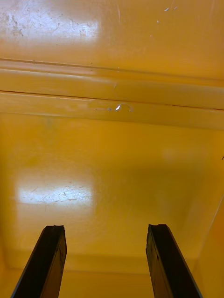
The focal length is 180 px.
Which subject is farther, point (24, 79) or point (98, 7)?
point (98, 7)

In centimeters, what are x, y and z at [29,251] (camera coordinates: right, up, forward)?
(-11.7, -16.2, 27.3)

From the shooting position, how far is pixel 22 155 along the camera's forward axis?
211mm

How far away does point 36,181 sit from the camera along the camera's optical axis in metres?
0.225

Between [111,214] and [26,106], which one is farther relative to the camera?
[111,214]

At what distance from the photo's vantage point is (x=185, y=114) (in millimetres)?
132

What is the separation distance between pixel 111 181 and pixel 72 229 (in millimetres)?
96

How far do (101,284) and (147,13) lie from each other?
363mm

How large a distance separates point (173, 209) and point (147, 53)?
0.636 ft

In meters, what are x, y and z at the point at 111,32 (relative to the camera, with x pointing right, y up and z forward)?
(0.003, 0.102, 0.165)

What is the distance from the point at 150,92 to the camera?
12.6cm

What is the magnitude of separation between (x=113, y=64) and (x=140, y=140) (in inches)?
3.32

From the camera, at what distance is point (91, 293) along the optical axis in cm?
27.8

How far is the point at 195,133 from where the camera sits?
8.02 inches

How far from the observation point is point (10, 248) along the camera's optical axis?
0.886 feet

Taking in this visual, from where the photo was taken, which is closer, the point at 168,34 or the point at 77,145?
the point at 168,34

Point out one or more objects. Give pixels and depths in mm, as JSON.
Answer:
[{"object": "bin floor", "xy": [112, 163], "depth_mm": 216}]

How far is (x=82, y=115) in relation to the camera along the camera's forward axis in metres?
0.132
